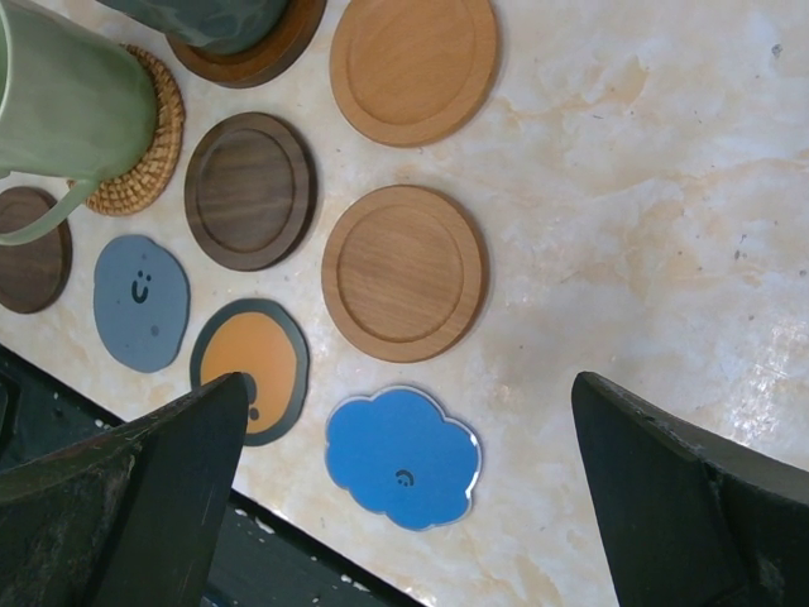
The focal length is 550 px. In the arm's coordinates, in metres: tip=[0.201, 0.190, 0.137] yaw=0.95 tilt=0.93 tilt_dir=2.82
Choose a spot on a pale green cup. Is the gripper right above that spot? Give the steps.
Pale green cup: pixel (27, 95)
Spot straight below the gripper: (508, 351)
Error right in the picture ≈ -0.209 m
Error up in the picture ≈ 0.121 m
Picture right, in the arm's axes = (cos(yaw), sin(yaw)) = (cos(0.95), sin(0.95)) = (0.582, 0.813)
Picture up, in the arm's axes = (-sin(yaw), cos(yaw)) = (-0.813, 0.582)
Move = error right * picture right + error up * picture up = -0.209 * (0.582, 0.813) + 0.121 * (-0.813, 0.582) = (-0.220, -0.099) m
New position = tip + move = (0.201, 0.190) + (-0.220, -0.099) = (-0.019, 0.091) m
Length of the move = sqrt((-0.220)^2 + (-0.099)^2) = 0.241 m
Lined up (within 0.02 m)? 0.241 >= 0.02, so no
